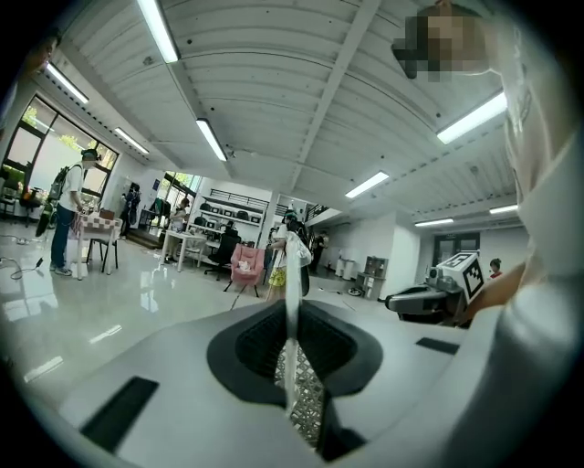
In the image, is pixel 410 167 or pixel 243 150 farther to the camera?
pixel 243 150

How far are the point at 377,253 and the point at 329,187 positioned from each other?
2.733m

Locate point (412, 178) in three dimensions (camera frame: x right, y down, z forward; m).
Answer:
(2.508, -1.134, 2.191)

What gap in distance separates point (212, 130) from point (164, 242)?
247.1 centimetres

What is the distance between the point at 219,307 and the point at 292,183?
3313mm

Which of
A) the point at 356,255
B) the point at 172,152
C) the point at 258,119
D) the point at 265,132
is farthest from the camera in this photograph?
the point at 356,255

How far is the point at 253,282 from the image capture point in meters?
2.456

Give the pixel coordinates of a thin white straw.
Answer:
[292,310]

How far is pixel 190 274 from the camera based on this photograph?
2.511 metres

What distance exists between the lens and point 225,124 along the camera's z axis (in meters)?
2.003

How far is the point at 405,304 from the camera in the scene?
6.72 inches

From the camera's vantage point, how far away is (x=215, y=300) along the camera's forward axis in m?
1.896

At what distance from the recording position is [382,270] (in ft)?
12.398

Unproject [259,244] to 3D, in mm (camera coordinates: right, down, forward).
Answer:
(-942, 325, 3987)

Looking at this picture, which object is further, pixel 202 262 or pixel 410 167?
pixel 202 262

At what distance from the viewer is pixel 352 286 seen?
4.314 m

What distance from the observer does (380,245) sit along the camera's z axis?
4133 millimetres

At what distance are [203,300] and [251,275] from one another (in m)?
0.915
